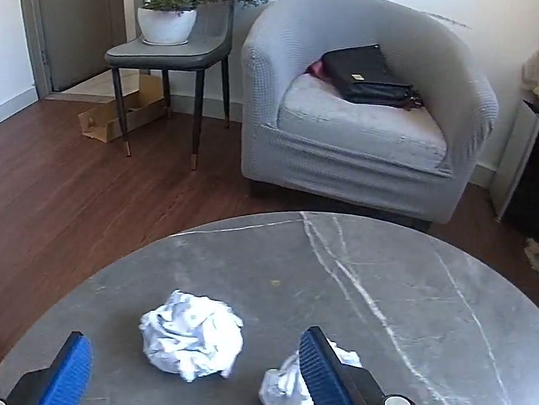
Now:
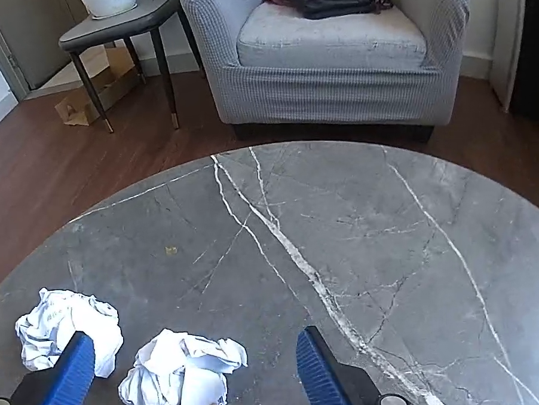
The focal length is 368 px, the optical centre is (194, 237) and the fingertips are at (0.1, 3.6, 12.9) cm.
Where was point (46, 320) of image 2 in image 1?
[189, 319]
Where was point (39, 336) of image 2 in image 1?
[181, 332]
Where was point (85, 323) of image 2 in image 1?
[224, 328]
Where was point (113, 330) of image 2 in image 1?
[238, 338]
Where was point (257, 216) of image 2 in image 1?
[342, 270]
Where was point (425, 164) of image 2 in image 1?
[458, 255]
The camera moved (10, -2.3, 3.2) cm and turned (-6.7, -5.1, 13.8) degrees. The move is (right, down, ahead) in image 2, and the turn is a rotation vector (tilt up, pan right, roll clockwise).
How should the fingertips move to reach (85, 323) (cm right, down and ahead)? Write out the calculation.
Same point in image 1: (224, 328)
Lens distortion: small
Without the rotation = (224, 328) rotated by (6.7, 5.1, -13.8) degrees = (272, 271)
Disparity in x = 272 - 85 = 187 px
Pixels from centre = 272 - 194 = 78 px
Depth = (focal length · move right - pixels from centre · move ahead) / disparity = (368 · 10 - 78 · 3.2) / 187 = (3680 - 249.6) / 187 = 3430.4 / 187 = 18.3 cm
Right of the camera ≈ -5.7 cm
Down from the camera ≈ 4.5 cm
Offset = (right, down, depth) - fingertips = (-5.7, 4.5, 18.3) - (0.1, 3.6, 12.9) = (-5.8, 0.9, 5.4) cm
If I closed now, would that point be between the fingertips? no
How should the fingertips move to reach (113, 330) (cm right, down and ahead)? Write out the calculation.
Same point in image 1: (238, 338)
Lens distortion: small
Without the rotation = (238, 338) rotated by (6.7, 5.1, -13.8) degrees = (288, 278)
Disparity in x = 288 - 113 = 175 px
Pixels from centre = 288 - 194 = 94 px
Depth = (focal length · move right - pixels from centre · move ahead) / disparity = (368 · 10 - 94 · 3.2) / 175 = (3680 - 300.8) / 175 = 3379.2 / 175 = 19.3 cm
Right of the camera ≈ -4.4 cm
Down from the camera ≈ 5.1 cm
Offset = (right, down, depth) - fingertips = (-4.4, 5.1, 19.3) - (0.1, 3.6, 12.9) = (-4.5, 1.5, 6.4) cm
If I closed now, would that point be between the fingertips? no
